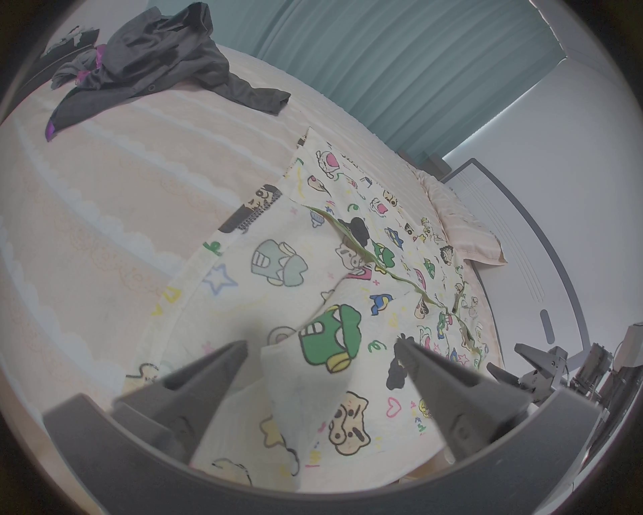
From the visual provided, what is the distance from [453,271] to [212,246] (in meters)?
0.506

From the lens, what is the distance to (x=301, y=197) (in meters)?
0.179

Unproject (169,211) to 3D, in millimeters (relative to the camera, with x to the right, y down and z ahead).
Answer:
(-112, -35, 101)

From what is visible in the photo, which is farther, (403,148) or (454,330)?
(403,148)

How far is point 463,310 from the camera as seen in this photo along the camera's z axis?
0.374 metres

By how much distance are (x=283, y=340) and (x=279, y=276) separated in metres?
0.047

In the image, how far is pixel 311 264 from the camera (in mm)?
153

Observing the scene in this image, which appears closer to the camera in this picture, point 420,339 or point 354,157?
point 420,339

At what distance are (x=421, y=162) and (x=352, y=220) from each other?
178.1 centimetres

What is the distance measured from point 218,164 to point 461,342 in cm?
46.8

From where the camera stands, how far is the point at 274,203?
146 mm

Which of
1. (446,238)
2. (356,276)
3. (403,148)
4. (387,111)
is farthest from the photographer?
(403,148)

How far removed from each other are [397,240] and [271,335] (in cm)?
26.2

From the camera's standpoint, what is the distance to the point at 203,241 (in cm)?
10.9

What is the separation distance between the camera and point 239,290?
0.108 metres

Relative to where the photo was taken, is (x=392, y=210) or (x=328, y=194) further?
(x=392, y=210)

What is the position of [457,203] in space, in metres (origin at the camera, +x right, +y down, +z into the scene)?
(0.840, -0.335, 0.865)

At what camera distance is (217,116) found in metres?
0.182

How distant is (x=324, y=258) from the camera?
164 millimetres

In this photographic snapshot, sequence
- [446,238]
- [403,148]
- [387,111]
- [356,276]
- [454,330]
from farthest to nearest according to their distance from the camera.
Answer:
1. [403,148]
2. [387,111]
3. [446,238]
4. [454,330]
5. [356,276]

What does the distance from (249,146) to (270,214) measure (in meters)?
0.121

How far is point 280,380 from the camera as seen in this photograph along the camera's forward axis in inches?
3.60

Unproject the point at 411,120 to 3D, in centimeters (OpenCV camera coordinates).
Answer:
(76.3, -115.2, 111.0)
